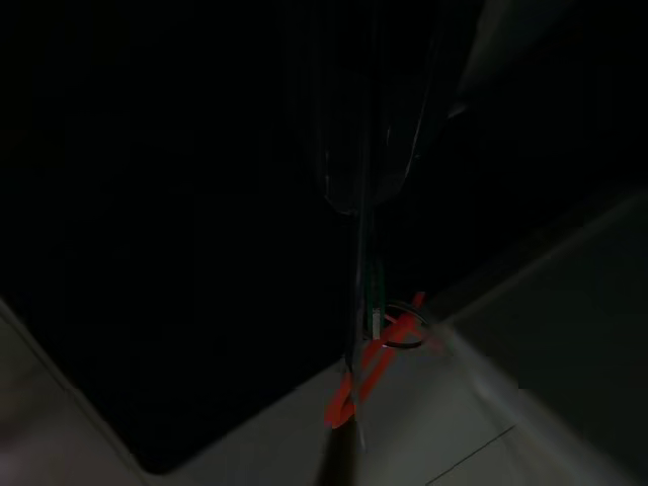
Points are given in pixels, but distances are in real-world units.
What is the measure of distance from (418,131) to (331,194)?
0.86 inches

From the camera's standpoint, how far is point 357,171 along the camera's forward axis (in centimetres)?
7.7

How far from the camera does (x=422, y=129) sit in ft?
0.24

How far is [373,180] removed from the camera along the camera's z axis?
0.260ft

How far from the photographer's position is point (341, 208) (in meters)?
0.09

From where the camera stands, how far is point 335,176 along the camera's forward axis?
0.258ft

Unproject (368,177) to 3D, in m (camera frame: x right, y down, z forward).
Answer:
(0.008, -0.014, 0.078)

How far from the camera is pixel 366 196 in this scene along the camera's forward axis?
3.24 inches

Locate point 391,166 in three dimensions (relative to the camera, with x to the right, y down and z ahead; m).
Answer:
(0.013, -0.016, 0.077)

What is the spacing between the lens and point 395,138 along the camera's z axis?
7.2 cm

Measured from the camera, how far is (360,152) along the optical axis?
0.07 m

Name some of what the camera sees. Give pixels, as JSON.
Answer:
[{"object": "red-orange strap", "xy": [377, 345]}]
